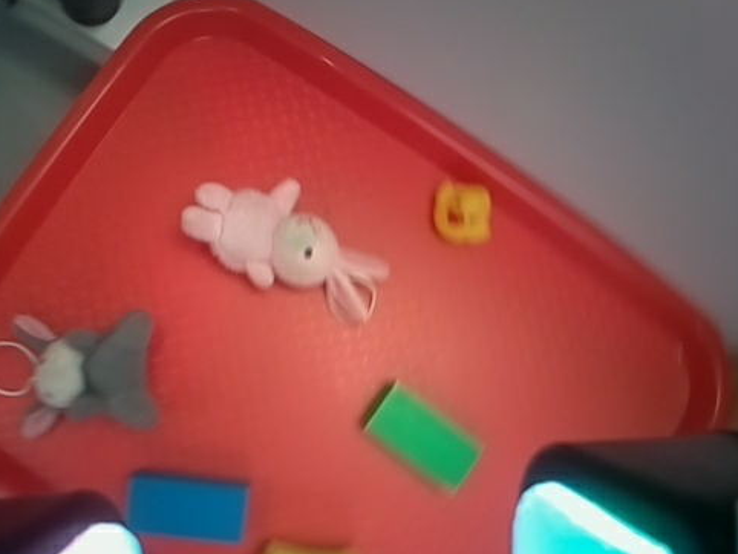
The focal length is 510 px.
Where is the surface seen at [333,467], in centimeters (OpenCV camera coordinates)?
(-2.0, 11.0, 28.5)

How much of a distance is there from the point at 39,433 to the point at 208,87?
225 mm

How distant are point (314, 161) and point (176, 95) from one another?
3.62 inches

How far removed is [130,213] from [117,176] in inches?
0.94

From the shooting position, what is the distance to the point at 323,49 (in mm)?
315

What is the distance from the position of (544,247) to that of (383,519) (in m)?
0.196

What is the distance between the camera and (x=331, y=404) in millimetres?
290

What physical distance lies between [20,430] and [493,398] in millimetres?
276

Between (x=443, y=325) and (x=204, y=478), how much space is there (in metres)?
0.166

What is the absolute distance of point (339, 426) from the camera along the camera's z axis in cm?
28.9

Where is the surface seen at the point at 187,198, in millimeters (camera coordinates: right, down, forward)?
(-106, -47, 294)

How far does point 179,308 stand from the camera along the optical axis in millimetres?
283

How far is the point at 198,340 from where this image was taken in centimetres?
28.2

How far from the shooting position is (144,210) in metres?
0.288

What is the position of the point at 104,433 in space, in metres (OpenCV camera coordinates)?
(-0.148, 0.087, 0.265)

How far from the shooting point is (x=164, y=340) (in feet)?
0.916

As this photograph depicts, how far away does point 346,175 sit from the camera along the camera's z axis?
0.314 meters

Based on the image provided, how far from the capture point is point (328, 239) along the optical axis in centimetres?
29.2
